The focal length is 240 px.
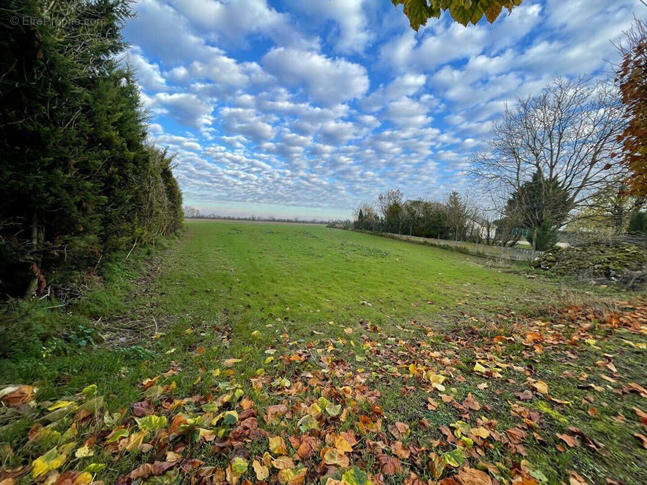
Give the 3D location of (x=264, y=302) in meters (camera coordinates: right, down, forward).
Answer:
(-1.30, 1.34, 5.41)

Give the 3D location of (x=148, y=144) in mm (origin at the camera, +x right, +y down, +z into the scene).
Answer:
(-7657, -4287, 10680)

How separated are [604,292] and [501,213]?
546 inches

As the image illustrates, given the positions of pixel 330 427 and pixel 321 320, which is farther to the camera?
pixel 321 320

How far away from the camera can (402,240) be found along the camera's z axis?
28.0 metres

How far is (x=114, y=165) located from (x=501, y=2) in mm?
7183

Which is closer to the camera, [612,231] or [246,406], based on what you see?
[246,406]

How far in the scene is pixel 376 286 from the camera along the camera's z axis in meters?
7.47

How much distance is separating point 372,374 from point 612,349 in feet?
9.21

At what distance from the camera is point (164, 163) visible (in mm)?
12617

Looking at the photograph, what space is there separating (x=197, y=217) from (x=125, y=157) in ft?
163

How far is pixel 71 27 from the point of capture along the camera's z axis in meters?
4.18

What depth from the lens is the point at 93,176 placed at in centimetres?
444

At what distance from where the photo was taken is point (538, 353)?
2955 millimetres

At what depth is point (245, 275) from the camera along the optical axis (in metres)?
7.62

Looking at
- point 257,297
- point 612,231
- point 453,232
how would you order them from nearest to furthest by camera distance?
point 257,297 → point 612,231 → point 453,232

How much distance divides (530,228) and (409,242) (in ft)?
34.3

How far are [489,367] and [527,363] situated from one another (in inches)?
17.4

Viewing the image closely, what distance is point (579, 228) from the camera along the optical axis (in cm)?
1891

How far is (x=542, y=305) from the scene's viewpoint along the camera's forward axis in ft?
15.8

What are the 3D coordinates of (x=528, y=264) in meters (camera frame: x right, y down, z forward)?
(12.07, 1.30, 14.35)

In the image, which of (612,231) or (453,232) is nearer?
(612,231)

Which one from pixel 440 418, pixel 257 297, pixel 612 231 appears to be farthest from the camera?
pixel 612 231
